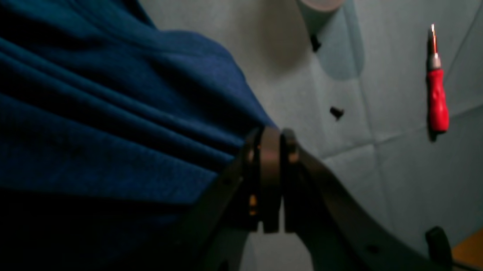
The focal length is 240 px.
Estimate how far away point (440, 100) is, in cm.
31.3
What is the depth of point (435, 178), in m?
0.323
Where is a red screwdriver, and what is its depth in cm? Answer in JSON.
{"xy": [437, 99], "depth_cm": 31.4}
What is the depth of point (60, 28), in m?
0.155
